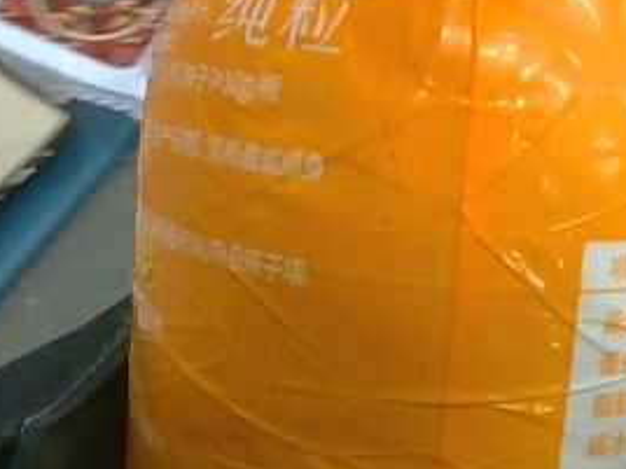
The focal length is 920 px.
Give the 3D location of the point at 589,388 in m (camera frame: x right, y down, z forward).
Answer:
(0.023, 0.013, 0.074)

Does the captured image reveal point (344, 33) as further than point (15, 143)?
No

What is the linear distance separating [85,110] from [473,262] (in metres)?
0.51

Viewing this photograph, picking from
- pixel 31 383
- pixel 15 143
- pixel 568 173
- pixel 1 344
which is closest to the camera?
pixel 568 173

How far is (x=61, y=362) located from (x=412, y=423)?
46mm

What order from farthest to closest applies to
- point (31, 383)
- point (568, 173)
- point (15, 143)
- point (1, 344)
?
point (15, 143) > point (1, 344) > point (31, 383) > point (568, 173)

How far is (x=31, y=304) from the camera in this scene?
500 millimetres

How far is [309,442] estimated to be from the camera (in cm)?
7.7

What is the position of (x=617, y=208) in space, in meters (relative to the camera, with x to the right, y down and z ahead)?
(0.024, -0.002, 0.071)

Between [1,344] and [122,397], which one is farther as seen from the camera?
[1,344]

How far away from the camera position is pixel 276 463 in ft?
0.26

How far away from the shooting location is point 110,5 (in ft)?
1.92

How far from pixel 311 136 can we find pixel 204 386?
24mm

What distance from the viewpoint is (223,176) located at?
7.8 cm

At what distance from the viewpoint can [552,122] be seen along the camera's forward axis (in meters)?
0.07

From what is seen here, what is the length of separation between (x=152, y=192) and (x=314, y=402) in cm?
2.6

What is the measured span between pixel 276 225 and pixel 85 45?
531 millimetres

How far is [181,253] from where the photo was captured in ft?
0.27

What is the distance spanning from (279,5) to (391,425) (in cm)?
3.6

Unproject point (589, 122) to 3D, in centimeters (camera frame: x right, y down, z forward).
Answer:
(2.2, -0.9, 7.0)

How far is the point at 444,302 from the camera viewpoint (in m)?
0.07

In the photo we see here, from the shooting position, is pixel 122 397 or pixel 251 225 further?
pixel 122 397

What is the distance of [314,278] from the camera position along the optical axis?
0.07 m
